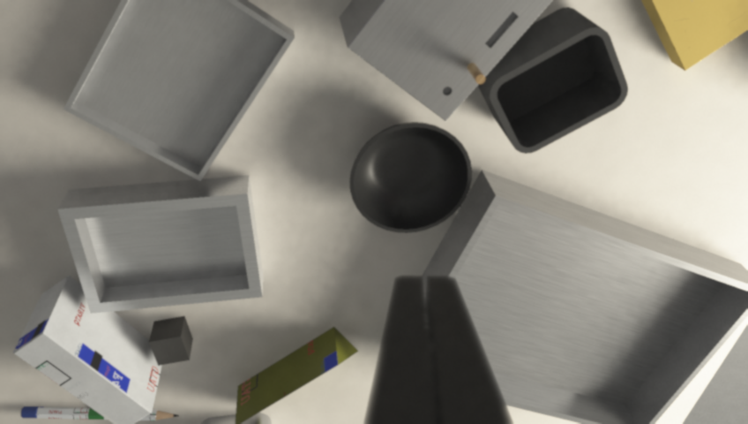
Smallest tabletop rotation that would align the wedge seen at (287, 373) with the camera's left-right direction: 34 deg
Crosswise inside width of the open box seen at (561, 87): 53 mm
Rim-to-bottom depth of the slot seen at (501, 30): 4 mm
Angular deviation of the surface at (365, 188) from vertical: 37 deg
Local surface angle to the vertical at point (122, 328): 0 deg
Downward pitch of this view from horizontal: 58 deg
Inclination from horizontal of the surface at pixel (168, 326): 90 deg
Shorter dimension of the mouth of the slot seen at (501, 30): 5 mm
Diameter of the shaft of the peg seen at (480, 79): 6 mm
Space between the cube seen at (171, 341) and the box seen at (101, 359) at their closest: 5 mm
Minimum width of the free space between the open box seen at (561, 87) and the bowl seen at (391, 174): 29 mm
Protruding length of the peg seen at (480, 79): 21 mm
